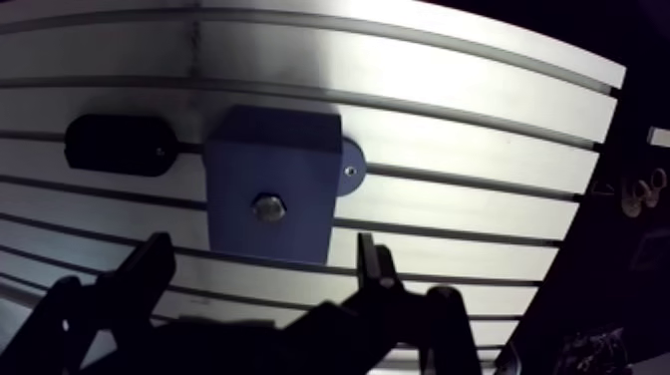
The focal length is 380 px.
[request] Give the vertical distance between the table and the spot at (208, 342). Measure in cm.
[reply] 19.5 cm.
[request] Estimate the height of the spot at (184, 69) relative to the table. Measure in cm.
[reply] 0.0 cm.
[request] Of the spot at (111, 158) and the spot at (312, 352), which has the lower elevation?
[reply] The spot at (111, 158).
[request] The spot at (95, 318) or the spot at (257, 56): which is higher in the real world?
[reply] The spot at (95, 318).
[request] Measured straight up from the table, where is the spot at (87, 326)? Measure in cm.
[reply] 17.8 cm.
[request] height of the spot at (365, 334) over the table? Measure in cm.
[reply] 18.4 cm.
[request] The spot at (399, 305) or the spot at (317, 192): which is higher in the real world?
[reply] The spot at (399, 305).
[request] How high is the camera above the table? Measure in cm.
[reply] 25.3 cm.
